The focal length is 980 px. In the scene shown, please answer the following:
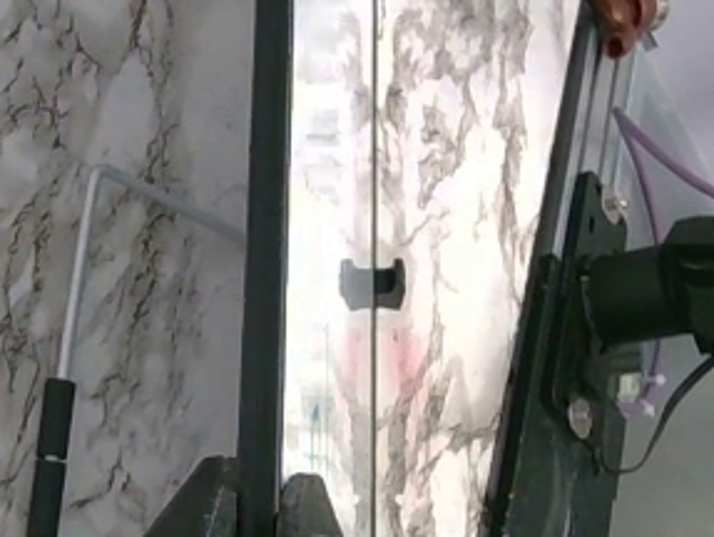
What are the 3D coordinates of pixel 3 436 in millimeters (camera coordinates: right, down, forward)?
(-113, 53, 300)

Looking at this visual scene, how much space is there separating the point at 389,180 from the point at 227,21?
12.6 cm

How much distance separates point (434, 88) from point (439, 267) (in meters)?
0.10

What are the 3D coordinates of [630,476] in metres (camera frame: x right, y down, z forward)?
(0.196, 0.149, 0.700)

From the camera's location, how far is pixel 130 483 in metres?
0.34

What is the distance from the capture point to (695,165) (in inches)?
37.36

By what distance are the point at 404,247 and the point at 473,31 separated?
0.18 metres

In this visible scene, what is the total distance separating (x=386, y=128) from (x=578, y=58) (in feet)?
0.93

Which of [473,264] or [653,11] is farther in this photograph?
[653,11]

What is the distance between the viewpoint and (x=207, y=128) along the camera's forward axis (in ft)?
1.33

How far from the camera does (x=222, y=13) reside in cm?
42.7

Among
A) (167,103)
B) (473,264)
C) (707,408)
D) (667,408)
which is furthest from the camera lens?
(707,408)

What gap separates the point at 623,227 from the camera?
0.75 m

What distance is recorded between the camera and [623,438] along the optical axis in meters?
0.69

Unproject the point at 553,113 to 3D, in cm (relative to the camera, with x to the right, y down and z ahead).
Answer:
(13.4, -10.5, 69.6)

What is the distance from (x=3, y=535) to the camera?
0.961 feet

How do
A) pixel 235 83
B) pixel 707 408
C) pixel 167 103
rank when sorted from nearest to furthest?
pixel 167 103
pixel 235 83
pixel 707 408

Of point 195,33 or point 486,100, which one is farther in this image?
point 486,100

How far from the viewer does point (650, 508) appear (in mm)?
721

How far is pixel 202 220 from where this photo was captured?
1.266 ft

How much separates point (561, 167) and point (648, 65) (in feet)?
0.82

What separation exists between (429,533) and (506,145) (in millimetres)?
258

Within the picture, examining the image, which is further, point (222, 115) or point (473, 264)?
point (473, 264)
